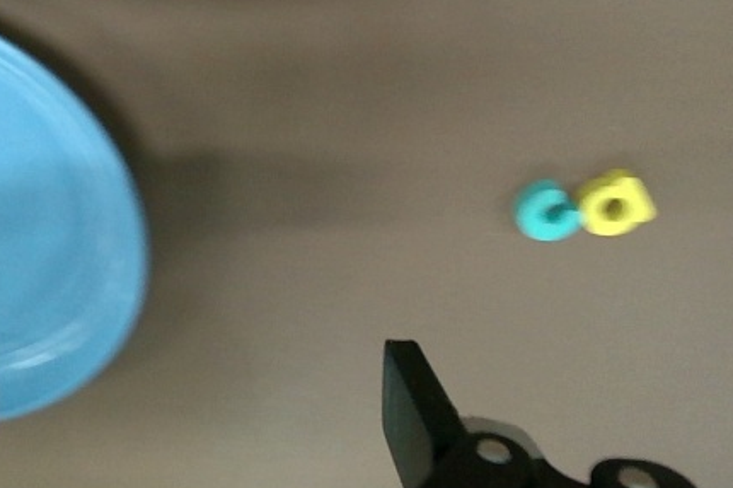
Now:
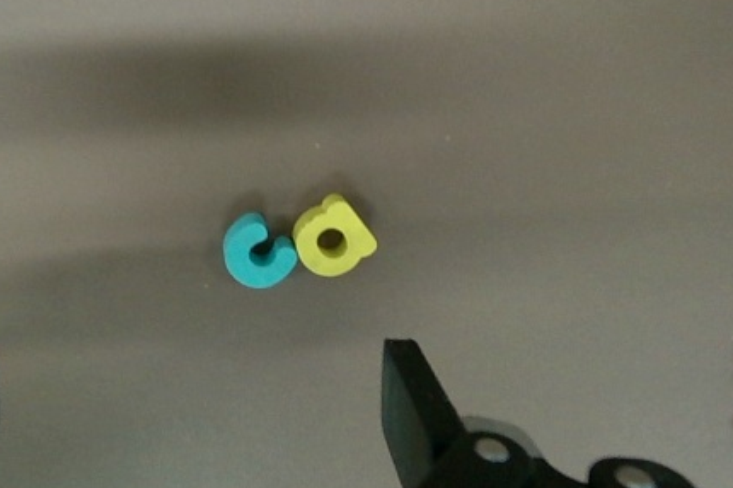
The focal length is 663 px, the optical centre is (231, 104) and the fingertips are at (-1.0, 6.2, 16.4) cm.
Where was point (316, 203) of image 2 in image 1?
[602, 175]
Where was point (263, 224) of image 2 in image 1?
[557, 190]
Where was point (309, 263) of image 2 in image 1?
[592, 224]
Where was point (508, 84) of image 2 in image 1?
out of view
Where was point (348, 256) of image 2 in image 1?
[629, 220]
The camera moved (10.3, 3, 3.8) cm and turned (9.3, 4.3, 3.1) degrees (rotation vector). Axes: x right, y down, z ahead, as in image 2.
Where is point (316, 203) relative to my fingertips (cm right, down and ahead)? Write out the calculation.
In image 1: (602, 175)
Lens distortion: small
Without the rotation = (602, 175) rotated by (-9.3, -4.3, -3.1) degrees = (554, 263)
Shift in x = 554 − 316 = 238 px
Pixels from centre = 554 − 231 = 323 px
Depth = (focal length × move right − pixels from centre × move ahead) / shift = (663 × 10.3 − 323 × 3.8) / 238 = (6828.9 − 1227.4) / 238 = 5601.5 / 238 = 23.5 cm
Right of the camera = (x − centre x) × depth / focal length = (316 − 231) × 23.5 / 663 = 3.0 cm
Down from the camera = (y − centre y) × depth / focal length = (203 − 104) × 23.5 / 663 = 3.5 cm
From the fingertips = (right, down, depth) − fingertips = (3.0, 3.5, 23.5) − (-1.0, 6.2, 16.4) = (4.0, -2.7, 7.1) cm
Between the fingers? no
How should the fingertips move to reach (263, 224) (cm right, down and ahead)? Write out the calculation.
In image 1: (557, 190)
Lens distortion: small
Without the rotation = (557, 190) rotated by (-9.3, -4.3, -3.1) degrees = (514, 281)
Shift in x = 514 − 263 = 251 px
Pixels from centre = 514 − 231 = 283 px
Depth = (focal length × move right − pixels from centre × move ahead) / shift = (663 × 10.3 − 283 × 3.8) / 251 = (6828.9 − 1075.4) / 251 = 5753.5 / 251 = 22.9 cm
Right of the camera = (x − centre x) × depth / focal length = (263 − 231) × 22.9 / 663 = 1.1 cm
Down from the camera = (y − centre y) × depth / focal length = (224 − 104) × 22.9 / 663 = 4.1 cm
From the fingertips = (right, down, depth) − fingertips = (1.1, 4.1, 22.9) − (-1.0, 6.2, 16.4) = (2.1, -2.1, 6.5) cm
Between the fingers? no
